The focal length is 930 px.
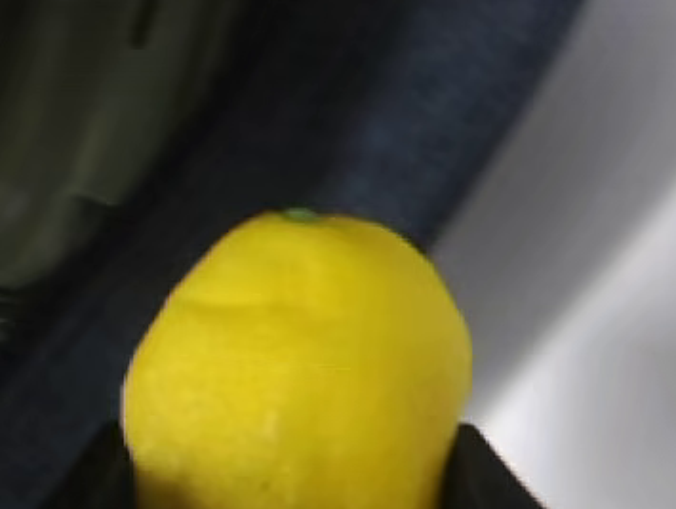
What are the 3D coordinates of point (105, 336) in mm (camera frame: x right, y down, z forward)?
(-47, 17, 187)

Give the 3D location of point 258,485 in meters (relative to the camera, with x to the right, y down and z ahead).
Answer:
(-0.008, 0.023, 0.092)

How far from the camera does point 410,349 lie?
4.07 inches

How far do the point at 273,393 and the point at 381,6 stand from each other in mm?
120

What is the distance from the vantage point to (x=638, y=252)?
0.708 feet

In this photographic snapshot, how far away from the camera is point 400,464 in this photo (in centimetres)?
9.7

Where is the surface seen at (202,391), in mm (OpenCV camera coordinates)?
(-14, 14, 96)

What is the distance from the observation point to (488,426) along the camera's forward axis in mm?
228

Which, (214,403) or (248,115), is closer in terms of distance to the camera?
(214,403)

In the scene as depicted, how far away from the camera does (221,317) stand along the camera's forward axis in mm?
100

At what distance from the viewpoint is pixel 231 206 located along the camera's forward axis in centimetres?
19.4

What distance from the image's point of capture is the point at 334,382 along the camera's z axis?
9.6 cm

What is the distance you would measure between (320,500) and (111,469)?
0.079ft

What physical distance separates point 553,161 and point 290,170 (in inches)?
2.72

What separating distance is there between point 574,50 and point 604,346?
0.07m

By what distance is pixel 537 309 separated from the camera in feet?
0.74

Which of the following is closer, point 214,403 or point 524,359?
point 214,403

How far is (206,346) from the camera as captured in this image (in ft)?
0.32
